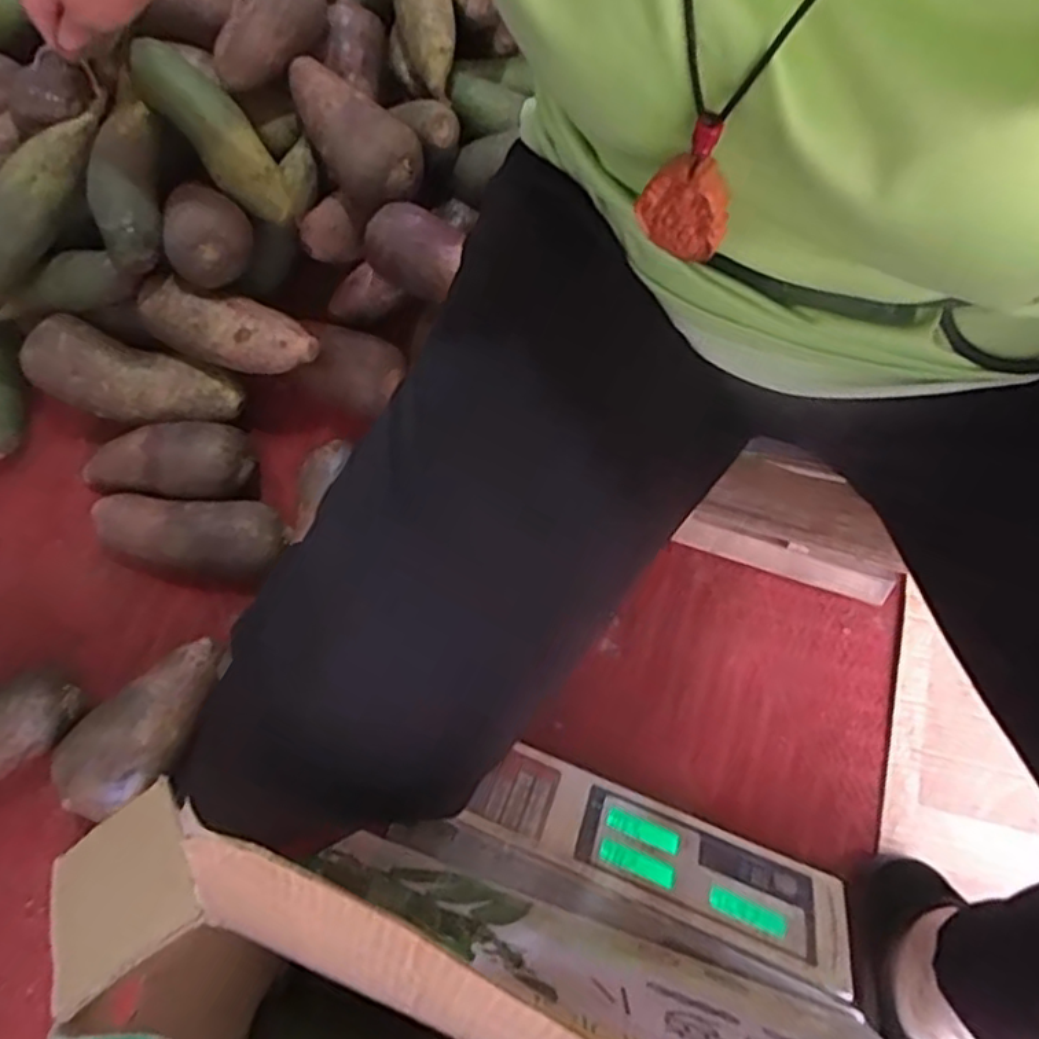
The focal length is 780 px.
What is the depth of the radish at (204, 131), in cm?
68.3
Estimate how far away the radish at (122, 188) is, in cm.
65.9
